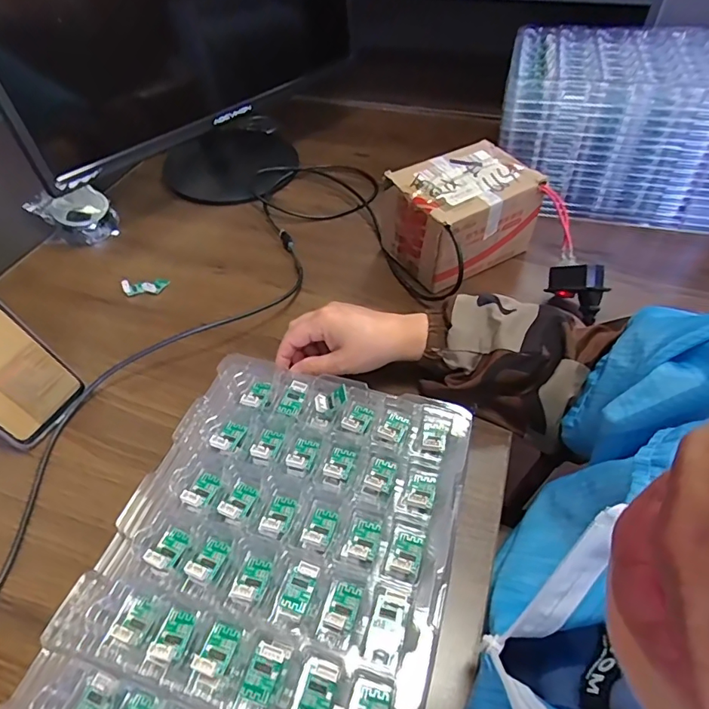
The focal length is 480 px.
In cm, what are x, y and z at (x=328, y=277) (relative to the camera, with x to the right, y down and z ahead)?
(-3.0, -9.0, 56.1)

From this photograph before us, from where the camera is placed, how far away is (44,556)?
354 mm

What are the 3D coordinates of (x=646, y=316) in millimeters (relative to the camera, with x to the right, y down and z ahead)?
(217, -28, 359)

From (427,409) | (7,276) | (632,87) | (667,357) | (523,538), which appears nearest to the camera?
(667,357)

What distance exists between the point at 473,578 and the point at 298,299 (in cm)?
33.1

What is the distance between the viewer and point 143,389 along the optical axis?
1.501ft

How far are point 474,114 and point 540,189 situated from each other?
14.22 inches

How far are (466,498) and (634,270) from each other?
1.149 feet

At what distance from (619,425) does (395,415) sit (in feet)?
0.517

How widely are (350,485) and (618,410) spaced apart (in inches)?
7.18

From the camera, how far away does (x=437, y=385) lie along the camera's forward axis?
41.9 cm

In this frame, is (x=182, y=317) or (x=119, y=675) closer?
(x=119, y=675)

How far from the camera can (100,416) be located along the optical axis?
0.436 meters

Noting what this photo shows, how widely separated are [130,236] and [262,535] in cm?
46.7

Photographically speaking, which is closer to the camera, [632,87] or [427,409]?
[427,409]

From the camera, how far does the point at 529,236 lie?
0.585 m

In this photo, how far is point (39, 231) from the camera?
23.61 inches

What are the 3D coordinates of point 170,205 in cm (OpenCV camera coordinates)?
(-25.4, -20.5, 66.4)

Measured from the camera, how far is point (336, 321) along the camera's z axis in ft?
1.382

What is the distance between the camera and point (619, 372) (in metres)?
0.340

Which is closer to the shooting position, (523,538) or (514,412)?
(523,538)

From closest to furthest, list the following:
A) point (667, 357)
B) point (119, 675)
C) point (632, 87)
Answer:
1. point (119, 675)
2. point (667, 357)
3. point (632, 87)

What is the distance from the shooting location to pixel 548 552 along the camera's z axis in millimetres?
295
